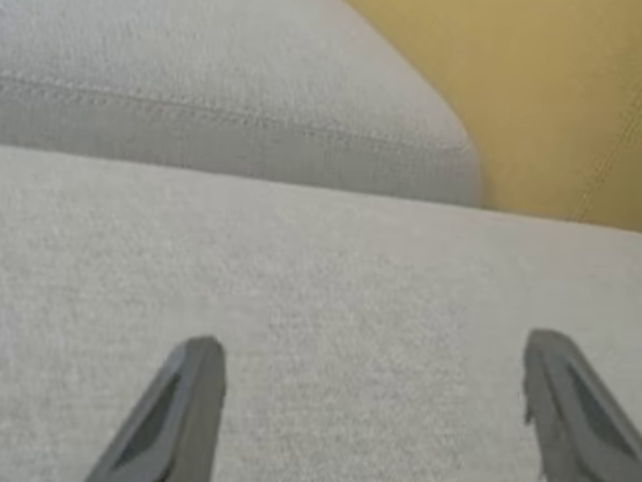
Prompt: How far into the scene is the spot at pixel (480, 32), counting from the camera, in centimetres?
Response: ~68.1cm

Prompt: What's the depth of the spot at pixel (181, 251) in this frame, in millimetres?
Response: ~242mm

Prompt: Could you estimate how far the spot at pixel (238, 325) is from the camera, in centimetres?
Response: ~21.1cm

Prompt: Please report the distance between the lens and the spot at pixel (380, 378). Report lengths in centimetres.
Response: ~20.8cm

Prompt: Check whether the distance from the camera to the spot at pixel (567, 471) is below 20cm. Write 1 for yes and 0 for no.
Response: 1

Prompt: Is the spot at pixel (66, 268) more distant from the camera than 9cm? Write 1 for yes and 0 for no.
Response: 1

